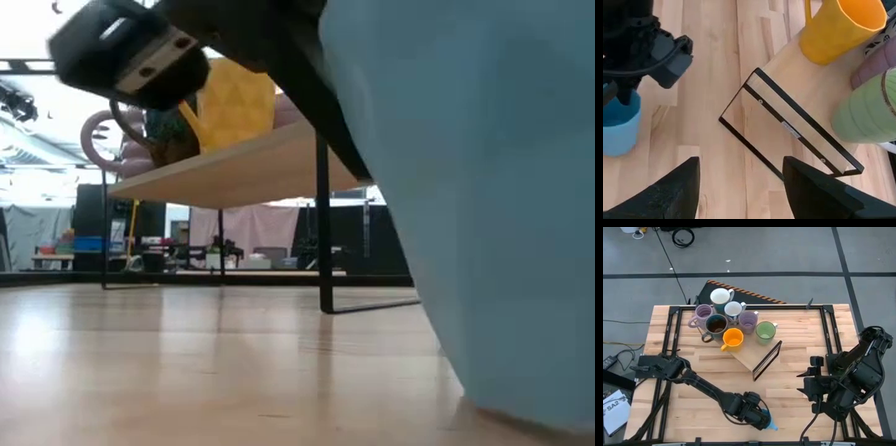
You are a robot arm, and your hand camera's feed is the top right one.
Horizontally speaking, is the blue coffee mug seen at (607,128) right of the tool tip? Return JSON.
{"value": false}
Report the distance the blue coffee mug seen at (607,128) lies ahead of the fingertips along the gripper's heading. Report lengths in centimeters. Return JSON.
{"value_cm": 17.2}
